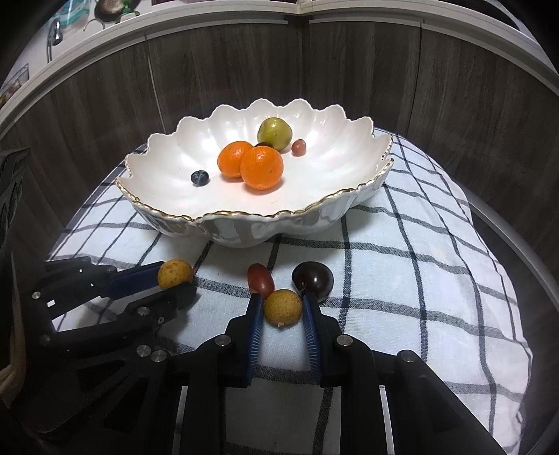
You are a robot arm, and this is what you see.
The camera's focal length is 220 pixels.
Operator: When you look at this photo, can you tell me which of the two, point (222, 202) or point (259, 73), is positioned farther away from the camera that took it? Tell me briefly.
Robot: Point (259, 73), it's more distant.
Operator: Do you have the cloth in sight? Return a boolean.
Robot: true
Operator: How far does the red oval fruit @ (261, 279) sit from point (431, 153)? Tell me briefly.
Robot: Approximately 460 millimetres.
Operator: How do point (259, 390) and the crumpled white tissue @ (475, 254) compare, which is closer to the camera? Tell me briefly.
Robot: I'd need a view that shows the crumpled white tissue, and this one doesn't.
